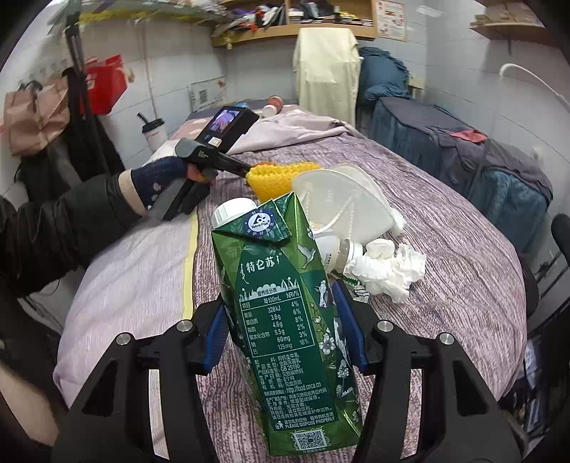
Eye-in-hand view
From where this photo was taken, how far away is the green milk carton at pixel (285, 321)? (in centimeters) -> 8.3 centimeters
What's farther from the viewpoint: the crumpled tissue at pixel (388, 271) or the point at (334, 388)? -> the crumpled tissue at pixel (388, 271)
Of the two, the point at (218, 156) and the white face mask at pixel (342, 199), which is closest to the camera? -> the white face mask at pixel (342, 199)
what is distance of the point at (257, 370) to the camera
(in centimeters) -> 7.7 centimeters
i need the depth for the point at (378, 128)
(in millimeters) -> 1553 millimeters
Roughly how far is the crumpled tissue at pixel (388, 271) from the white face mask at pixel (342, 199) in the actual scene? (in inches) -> 3.7 inches
